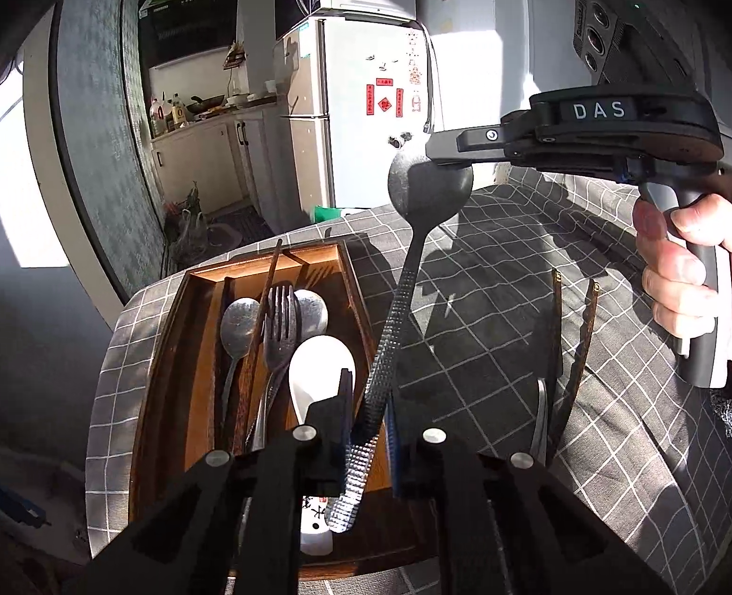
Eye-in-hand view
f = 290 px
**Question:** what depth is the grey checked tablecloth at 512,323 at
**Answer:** 9.0 inches

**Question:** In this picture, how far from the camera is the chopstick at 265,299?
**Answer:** 8.7 inches

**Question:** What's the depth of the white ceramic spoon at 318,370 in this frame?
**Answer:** 6.8 inches

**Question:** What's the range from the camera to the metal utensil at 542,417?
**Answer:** 6.3 inches

